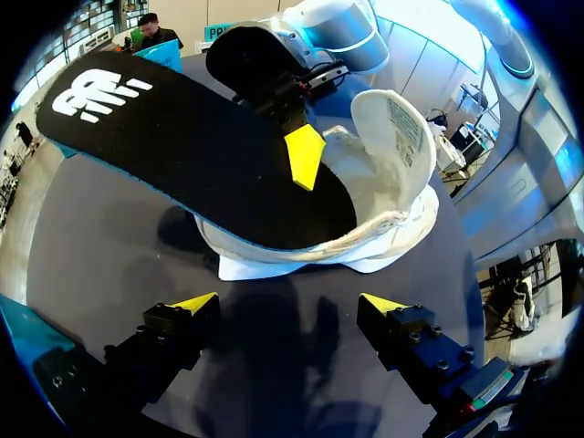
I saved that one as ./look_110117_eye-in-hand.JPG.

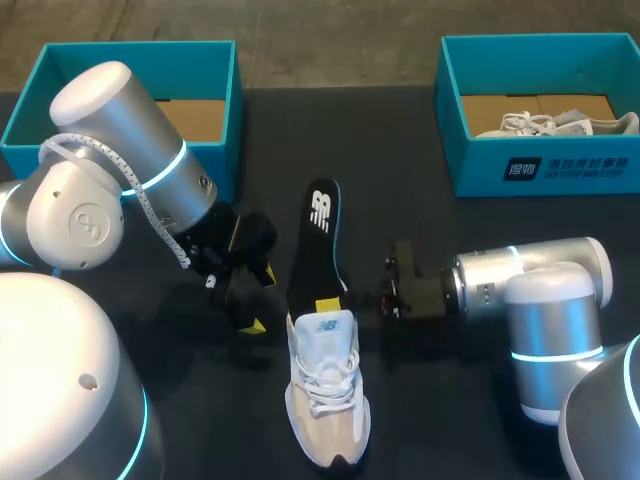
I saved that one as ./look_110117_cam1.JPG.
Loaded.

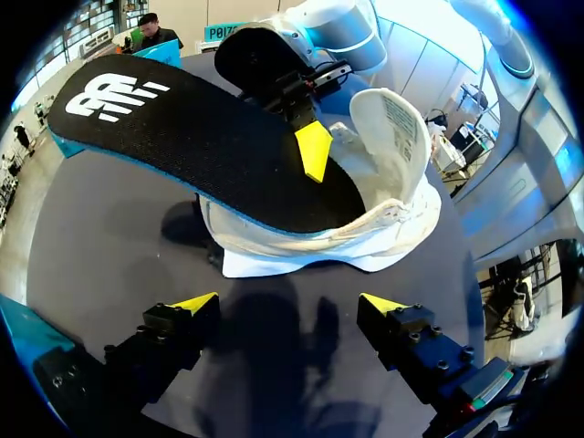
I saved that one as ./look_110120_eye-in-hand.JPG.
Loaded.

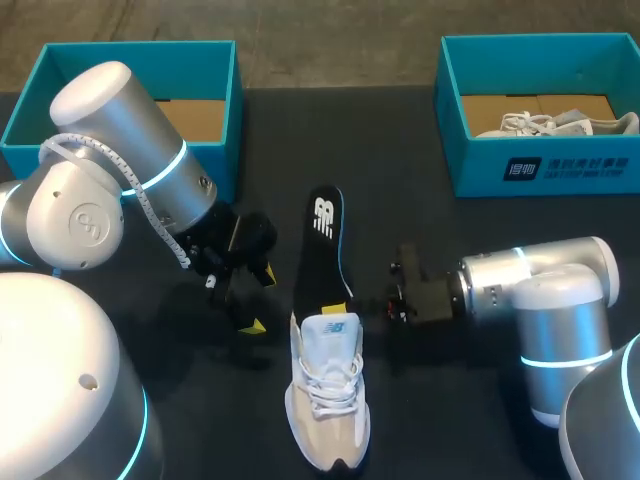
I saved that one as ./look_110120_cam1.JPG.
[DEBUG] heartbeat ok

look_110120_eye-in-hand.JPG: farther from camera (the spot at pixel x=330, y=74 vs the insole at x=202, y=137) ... the spot at pixel x=330, y=74
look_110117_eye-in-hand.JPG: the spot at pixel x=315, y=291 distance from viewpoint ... 18.9 cm
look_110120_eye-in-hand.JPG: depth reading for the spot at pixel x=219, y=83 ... 37.6 cm
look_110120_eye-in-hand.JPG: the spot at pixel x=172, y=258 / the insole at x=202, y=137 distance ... 16.1 cm
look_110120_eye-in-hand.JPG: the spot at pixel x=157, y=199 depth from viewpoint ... 21.0 cm
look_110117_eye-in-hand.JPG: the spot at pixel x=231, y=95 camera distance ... 34.4 cm
